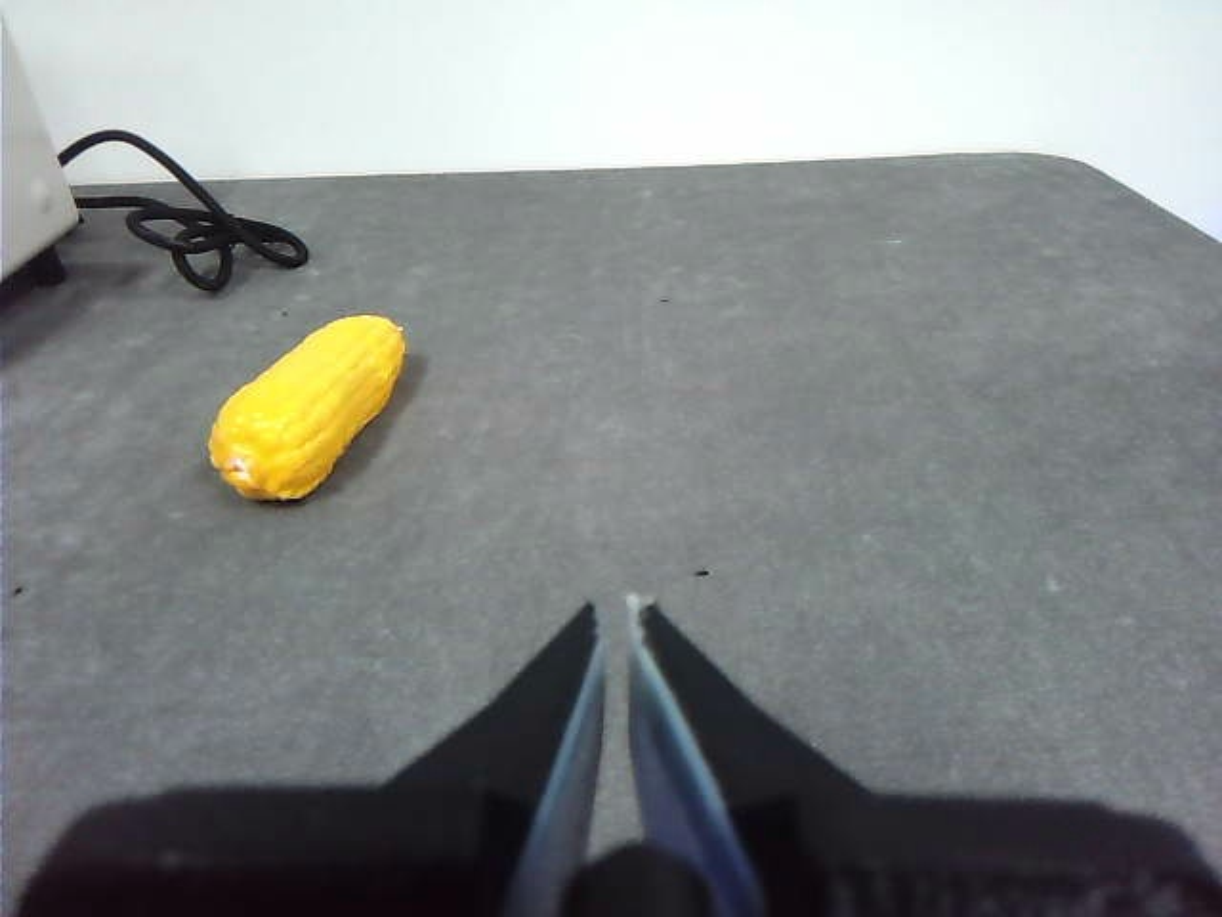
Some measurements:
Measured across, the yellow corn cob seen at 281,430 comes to 4.4 cm.
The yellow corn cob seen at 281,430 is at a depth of 33.0 cm.
